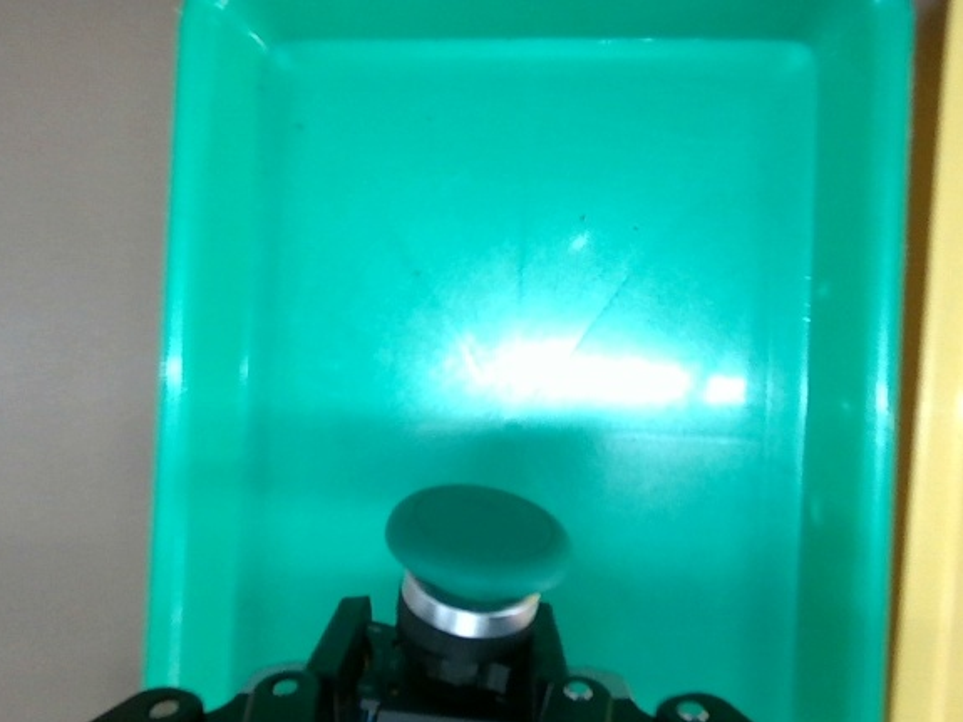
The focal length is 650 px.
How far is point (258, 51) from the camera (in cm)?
25.3
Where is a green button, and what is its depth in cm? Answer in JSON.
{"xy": [479, 543], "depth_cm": 13.8}
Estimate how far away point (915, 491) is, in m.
0.21
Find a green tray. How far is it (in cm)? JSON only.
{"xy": [561, 252], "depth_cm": 24.5}
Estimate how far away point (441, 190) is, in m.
0.25
